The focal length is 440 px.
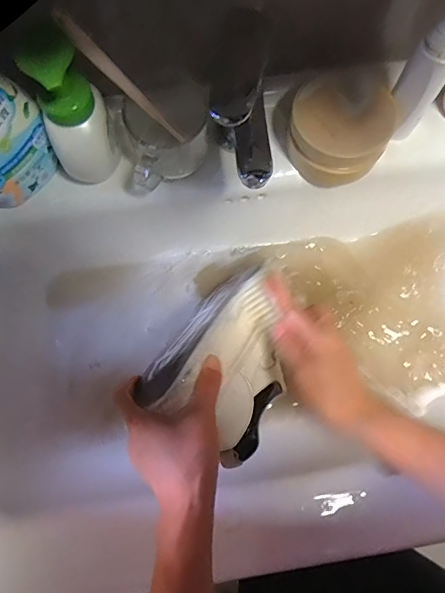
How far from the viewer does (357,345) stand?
551 mm

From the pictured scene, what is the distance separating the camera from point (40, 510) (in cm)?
44.5

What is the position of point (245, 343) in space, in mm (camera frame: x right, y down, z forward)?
(23, 46, 428)

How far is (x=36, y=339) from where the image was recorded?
0.52 m

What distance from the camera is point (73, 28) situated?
36.2cm

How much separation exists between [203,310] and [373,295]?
234 mm

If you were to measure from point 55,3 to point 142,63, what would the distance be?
10.4 cm

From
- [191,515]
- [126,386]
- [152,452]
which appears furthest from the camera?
[126,386]

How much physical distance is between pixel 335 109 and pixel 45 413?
1.479ft

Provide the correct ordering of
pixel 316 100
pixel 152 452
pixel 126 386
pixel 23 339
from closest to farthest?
pixel 152 452
pixel 126 386
pixel 316 100
pixel 23 339

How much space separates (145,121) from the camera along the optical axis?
1.512 ft

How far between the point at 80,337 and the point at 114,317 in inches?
1.83

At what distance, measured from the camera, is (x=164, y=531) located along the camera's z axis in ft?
1.04

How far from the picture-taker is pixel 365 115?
17.84 inches

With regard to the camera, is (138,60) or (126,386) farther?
(138,60)

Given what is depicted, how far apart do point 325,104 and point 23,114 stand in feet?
0.95

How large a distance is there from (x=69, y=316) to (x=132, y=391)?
0.614ft

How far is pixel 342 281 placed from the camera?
0.58 metres

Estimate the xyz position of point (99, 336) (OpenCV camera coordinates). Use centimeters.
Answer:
(-15.1, 4.9, 54.6)

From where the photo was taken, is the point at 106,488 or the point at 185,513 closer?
the point at 185,513

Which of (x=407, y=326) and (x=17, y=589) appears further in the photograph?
(x=407, y=326)

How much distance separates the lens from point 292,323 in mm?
406

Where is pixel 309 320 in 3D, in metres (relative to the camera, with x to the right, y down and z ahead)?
(0.081, 0.022, 0.409)
